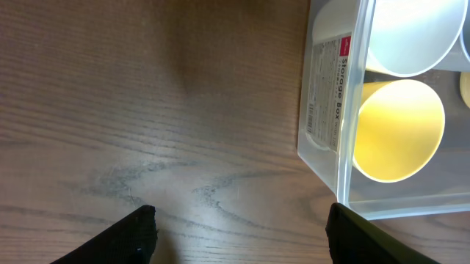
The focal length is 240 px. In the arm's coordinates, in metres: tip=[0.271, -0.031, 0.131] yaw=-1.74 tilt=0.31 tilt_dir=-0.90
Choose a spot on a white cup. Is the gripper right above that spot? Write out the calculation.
White cup: at (456, 61)
Spot straight below the gripper: (205, 133)
Offset right in the image ≈ 0.282 m
Offset up in the image ≈ 0.072 m
Image right, in the arm's axes = (cos(yaw), sin(yaw)) = (cos(-1.74), sin(-1.74)) = (-0.168, -0.986)
Image up, in the arm's axes = (-sin(yaw), cos(yaw)) = (0.986, -0.168)
Move = offset right * image right + offset up * image up = 0.282 * (-0.168, -0.986) + 0.072 * (0.986, -0.168) = (0.024, -0.290) m
Goal = tip + move = (0.271, -0.031) + (0.024, -0.290) = (0.295, -0.321) m
Distance to move = sqrt(0.024^2 + (-0.290)^2) = 0.291 m
Lined up (within 0.02 m)? 0.291 >= 0.02, so no
